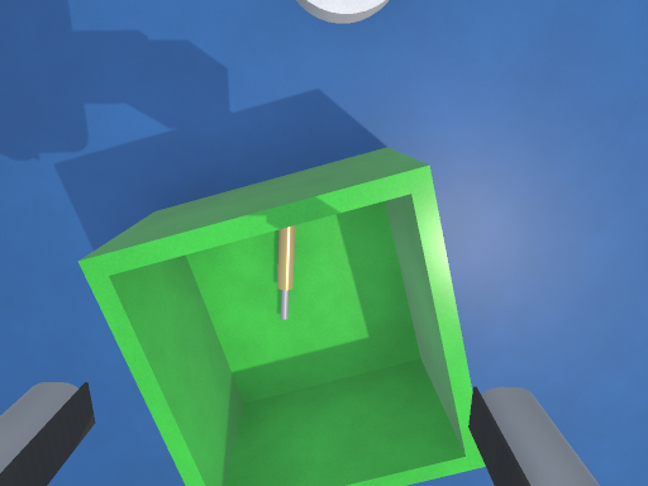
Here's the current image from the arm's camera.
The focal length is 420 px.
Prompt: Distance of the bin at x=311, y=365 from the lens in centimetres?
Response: 23.2

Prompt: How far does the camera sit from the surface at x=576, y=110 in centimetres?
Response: 19.9

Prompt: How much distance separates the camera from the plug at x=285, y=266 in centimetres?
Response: 20.6

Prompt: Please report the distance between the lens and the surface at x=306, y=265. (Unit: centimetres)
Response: 21.4

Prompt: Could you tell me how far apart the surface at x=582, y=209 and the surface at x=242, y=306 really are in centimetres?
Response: 18.3

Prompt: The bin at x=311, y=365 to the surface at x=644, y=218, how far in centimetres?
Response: 19.2

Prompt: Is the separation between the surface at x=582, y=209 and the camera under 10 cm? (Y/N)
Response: N

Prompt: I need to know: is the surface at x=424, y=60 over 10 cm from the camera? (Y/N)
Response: Y

